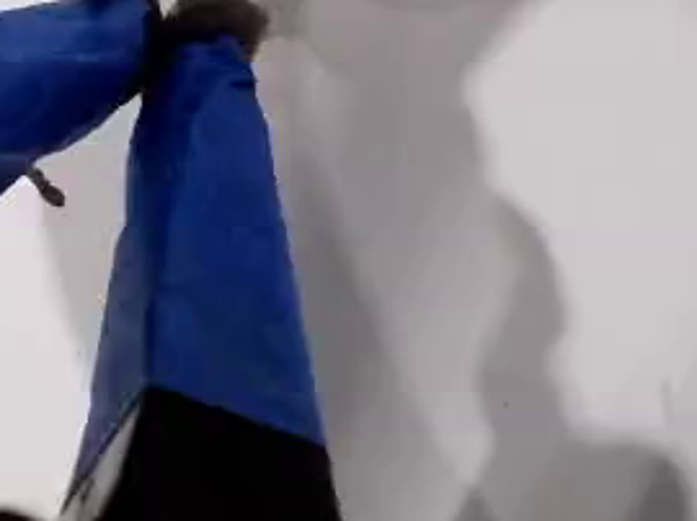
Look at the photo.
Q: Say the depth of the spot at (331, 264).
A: 0.204 m.
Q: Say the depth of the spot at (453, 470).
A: 0.206 m.
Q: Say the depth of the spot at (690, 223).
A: 0.180 m.
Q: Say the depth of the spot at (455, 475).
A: 0.206 m.
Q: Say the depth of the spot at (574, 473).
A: 0.197 m.
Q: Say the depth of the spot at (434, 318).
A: 0.199 m.
